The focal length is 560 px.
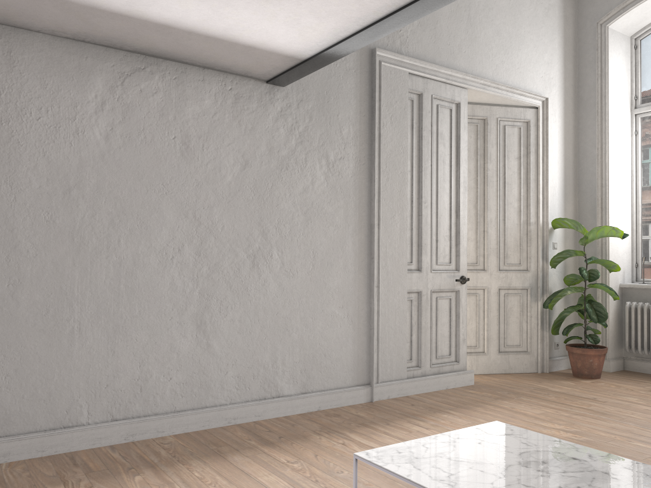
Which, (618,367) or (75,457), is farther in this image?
(618,367)

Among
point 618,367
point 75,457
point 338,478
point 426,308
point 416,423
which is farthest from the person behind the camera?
point 618,367

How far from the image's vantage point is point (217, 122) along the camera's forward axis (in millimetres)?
3924

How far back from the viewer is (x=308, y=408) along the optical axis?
427 centimetres

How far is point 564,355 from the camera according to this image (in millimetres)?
6187

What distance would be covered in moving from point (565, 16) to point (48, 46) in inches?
214

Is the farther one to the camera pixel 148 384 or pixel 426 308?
pixel 426 308

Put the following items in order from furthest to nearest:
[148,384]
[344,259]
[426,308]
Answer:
1. [426,308]
2. [344,259]
3. [148,384]

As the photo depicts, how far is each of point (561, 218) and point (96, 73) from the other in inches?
183

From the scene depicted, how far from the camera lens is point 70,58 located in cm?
339

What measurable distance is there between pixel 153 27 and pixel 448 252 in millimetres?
3223

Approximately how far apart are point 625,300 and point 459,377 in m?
2.35

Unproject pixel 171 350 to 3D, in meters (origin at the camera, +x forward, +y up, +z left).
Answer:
(3.71, -0.67, 1.02)

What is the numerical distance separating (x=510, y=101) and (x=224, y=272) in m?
3.66

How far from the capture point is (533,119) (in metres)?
5.99

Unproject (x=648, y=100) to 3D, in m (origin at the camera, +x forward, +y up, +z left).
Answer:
(6.25, 1.65, -3.58)

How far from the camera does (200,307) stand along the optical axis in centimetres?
383

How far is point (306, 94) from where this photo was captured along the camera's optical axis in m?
4.34

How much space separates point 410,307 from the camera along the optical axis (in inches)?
196

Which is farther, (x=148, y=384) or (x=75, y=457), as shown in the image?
(x=148, y=384)

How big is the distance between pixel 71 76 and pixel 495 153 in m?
4.15

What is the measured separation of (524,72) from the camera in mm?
5873

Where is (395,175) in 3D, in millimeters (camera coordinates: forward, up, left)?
(4840, 634, -598)
